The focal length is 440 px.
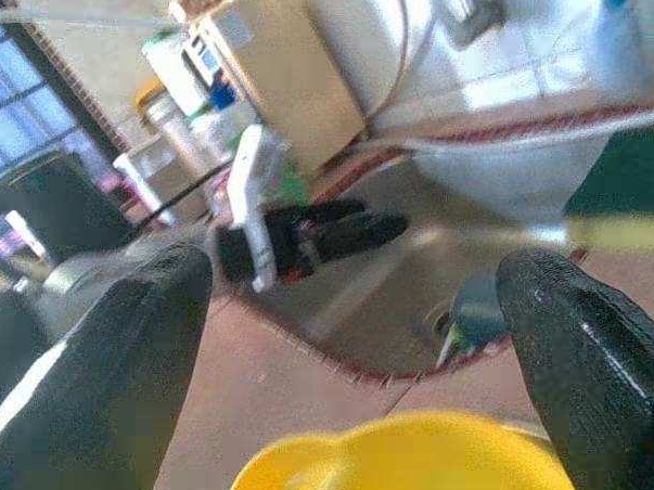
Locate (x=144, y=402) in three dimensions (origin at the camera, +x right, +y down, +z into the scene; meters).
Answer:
(-0.028, 0.025, 0.068)

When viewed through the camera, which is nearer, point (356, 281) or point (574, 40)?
point (574, 40)

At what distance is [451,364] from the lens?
0.239 m

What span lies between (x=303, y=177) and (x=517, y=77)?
343 millimetres

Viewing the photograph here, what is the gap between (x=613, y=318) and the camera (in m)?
0.067

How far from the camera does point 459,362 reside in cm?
23.8

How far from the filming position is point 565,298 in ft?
0.240

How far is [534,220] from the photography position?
1.666 feet

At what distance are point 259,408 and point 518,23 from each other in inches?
18.30

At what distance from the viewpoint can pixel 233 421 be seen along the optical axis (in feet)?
1.002

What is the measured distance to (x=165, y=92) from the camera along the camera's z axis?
97.1 cm

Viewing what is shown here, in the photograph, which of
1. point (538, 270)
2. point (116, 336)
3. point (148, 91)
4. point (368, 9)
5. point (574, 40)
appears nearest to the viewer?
point (116, 336)

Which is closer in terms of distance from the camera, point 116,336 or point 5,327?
point 116,336

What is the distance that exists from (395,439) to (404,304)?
445 millimetres

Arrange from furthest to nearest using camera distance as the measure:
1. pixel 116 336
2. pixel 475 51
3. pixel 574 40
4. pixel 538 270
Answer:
pixel 475 51, pixel 574 40, pixel 538 270, pixel 116 336

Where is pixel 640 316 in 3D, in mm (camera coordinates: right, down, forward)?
(48, 11, 67)

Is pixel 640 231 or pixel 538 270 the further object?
pixel 640 231

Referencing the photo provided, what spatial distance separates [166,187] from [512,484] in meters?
0.904

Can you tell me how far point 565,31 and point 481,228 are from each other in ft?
0.797

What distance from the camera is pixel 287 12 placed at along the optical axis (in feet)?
2.137

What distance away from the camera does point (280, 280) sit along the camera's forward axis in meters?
0.317

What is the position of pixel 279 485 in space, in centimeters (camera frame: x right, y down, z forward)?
(-1.8, 8.9, 16.2)

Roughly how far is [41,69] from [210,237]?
101.0 centimetres
